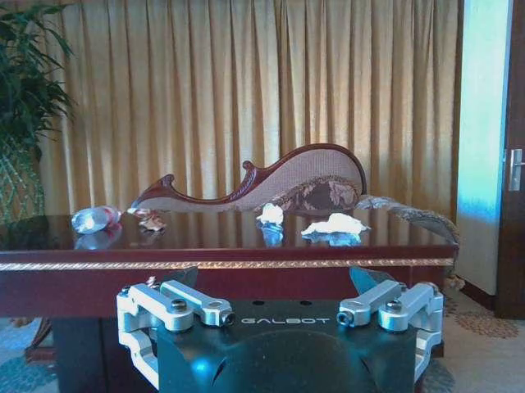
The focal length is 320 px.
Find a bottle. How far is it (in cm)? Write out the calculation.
Pixel: (90, 220)
Endpoints: (94, 207), (99, 230)
Size in the image = sqrt((99 - 94)^2 + (230 - 207)^2) = 24 px
Real size ≈ 6.0 cm
Distance from the camera = focal length * real size / size in the image = 320 * 6.0 / 24 = 80.0 cm
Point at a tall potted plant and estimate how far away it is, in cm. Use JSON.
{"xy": [34, 98], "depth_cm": 207.1}
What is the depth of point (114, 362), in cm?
111.0
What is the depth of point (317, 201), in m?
1.95
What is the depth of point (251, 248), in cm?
65.1
